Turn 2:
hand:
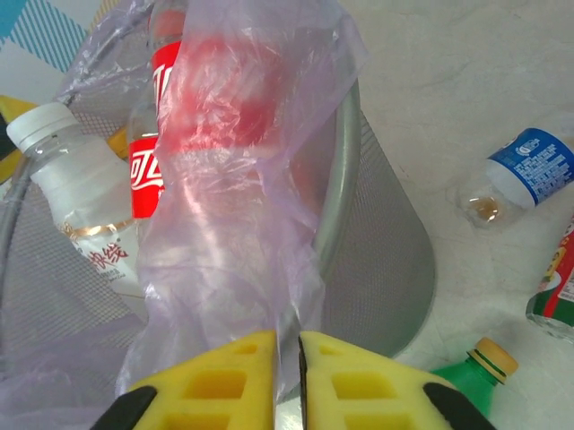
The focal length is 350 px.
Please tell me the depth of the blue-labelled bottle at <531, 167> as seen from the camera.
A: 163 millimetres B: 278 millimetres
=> B
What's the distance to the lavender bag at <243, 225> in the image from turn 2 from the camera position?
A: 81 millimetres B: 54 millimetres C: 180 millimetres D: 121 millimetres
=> D
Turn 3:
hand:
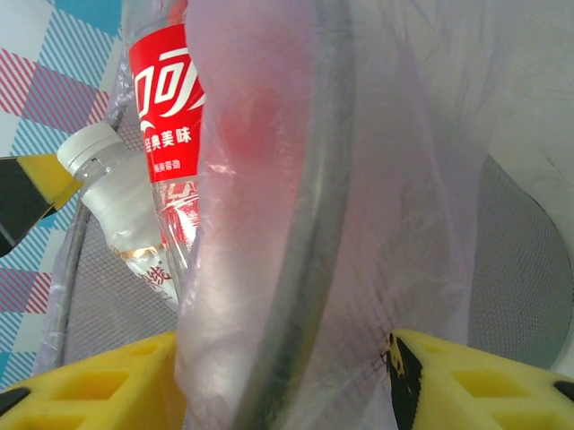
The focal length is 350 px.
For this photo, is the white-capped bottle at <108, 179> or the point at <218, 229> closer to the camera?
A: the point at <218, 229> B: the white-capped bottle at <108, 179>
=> A
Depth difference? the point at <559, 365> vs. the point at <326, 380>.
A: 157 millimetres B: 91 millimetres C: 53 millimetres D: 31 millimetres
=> A
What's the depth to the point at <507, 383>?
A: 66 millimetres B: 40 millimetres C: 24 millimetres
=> A
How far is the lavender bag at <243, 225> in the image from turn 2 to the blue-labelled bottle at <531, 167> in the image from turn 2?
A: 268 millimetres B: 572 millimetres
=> A
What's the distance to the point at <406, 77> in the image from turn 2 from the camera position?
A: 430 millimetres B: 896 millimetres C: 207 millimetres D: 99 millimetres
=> A
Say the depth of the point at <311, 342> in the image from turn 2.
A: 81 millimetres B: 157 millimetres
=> A
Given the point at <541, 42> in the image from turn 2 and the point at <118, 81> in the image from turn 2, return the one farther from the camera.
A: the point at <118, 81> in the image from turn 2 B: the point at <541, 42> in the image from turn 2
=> B
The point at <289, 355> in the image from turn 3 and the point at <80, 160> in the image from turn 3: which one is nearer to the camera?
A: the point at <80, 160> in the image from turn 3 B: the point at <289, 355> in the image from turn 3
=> B
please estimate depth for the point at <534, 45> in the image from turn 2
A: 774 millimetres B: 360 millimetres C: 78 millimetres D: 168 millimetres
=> B
